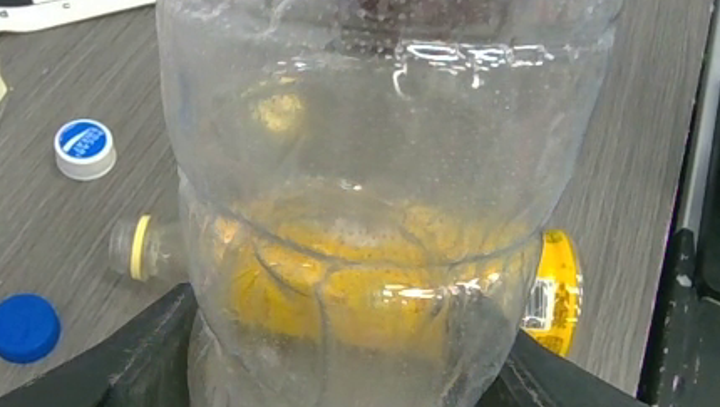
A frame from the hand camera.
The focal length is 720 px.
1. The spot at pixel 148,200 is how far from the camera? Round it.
38 centimeters
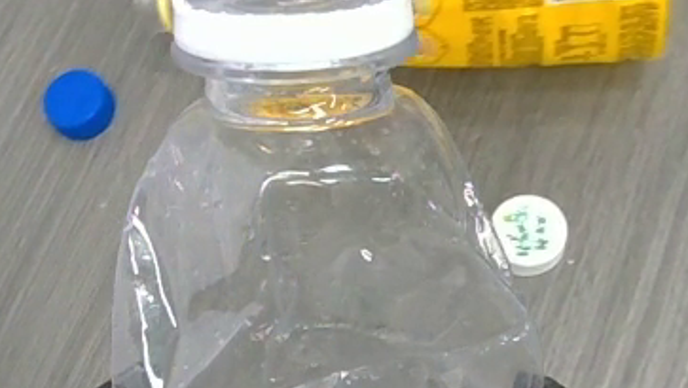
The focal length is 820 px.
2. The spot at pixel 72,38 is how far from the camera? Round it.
40 centimeters
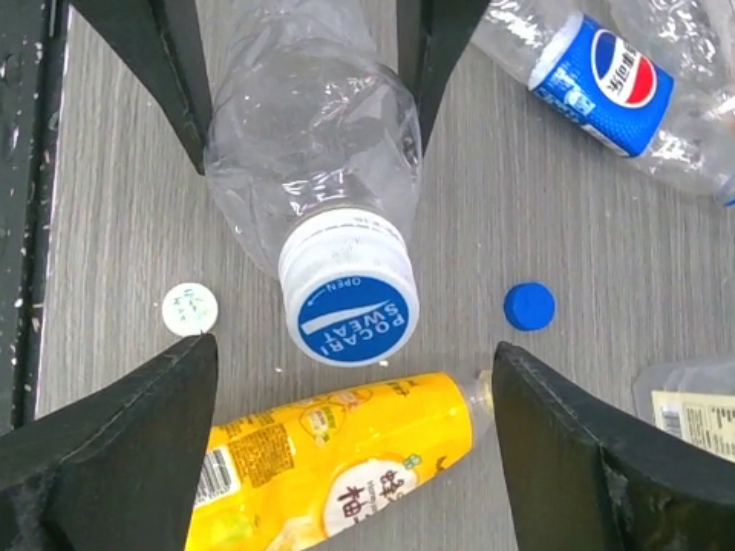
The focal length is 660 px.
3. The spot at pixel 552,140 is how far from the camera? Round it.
44 centimeters
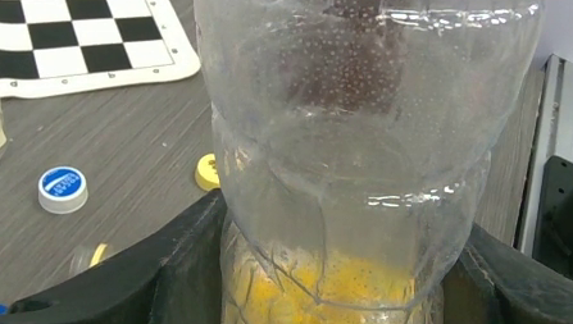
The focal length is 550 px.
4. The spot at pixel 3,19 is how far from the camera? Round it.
50 centimeters
